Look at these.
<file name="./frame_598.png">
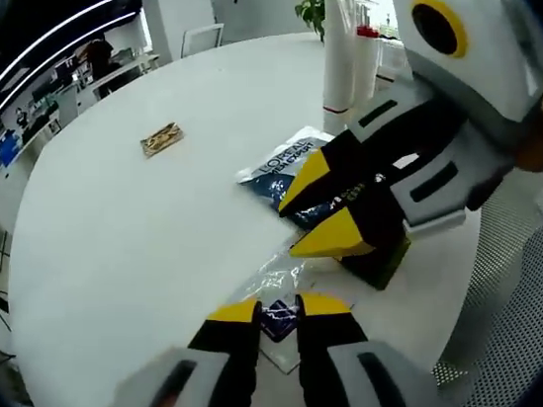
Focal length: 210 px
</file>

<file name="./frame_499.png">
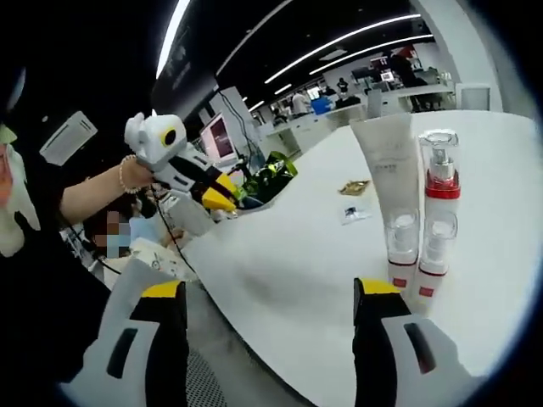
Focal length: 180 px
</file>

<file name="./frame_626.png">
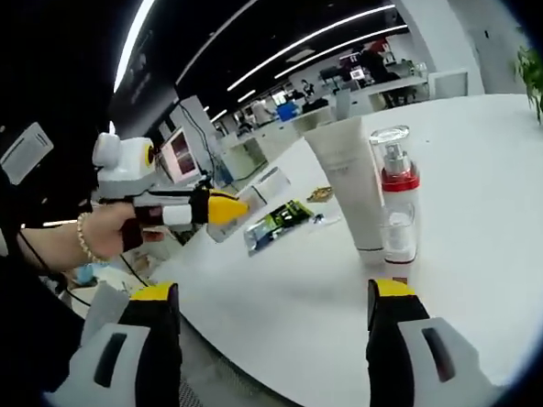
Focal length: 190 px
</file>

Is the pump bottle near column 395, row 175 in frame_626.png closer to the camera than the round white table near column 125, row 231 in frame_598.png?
Yes
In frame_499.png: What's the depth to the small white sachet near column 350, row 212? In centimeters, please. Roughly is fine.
34
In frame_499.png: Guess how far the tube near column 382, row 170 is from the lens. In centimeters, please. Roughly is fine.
14
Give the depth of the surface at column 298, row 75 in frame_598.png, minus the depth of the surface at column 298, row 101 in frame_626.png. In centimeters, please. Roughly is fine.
-236
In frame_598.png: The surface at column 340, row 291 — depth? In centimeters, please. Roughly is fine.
13
